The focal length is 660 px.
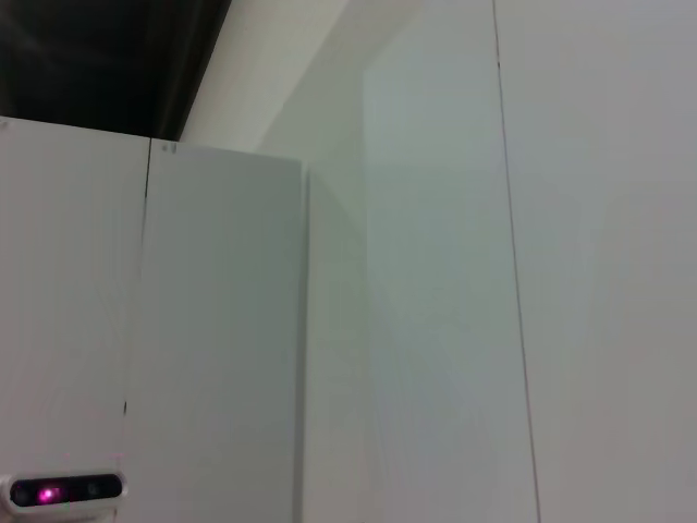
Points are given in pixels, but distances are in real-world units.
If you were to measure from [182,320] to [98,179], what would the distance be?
0.380 metres

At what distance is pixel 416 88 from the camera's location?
3.499 feet

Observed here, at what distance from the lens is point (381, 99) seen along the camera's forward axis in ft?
3.905

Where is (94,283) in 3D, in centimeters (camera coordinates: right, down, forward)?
(-57.7, 4.3, 146.5)

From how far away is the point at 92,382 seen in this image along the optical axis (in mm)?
1413

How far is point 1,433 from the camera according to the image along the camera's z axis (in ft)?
4.405

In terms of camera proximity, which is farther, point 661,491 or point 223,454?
point 223,454

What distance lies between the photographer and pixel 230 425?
4.817 ft

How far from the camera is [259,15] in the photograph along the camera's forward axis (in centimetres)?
229.5

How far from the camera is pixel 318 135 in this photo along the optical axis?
160.6cm

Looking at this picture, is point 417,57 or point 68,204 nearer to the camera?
point 417,57

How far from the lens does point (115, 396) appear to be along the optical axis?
142.0cm

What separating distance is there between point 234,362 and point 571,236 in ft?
3.204

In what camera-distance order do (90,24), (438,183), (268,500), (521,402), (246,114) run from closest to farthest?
(521,402) → (438,183) → (268,500) → (246,114) → (90,24)

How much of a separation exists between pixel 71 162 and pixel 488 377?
113.1 centimetres

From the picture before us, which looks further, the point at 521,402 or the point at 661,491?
the point at 521,402

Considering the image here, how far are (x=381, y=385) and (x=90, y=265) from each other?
0.758 meters

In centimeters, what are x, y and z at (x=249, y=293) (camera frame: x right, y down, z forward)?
(-25.1, 6.9, 155.9)

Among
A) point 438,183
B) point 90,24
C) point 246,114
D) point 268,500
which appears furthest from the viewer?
point 90,24

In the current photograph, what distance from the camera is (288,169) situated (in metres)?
1.668

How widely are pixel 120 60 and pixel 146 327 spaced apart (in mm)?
2644

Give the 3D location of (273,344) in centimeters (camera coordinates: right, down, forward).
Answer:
(-19.2, 18.8, 154.2)

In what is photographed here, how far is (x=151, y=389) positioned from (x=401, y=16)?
92.4 centimetres
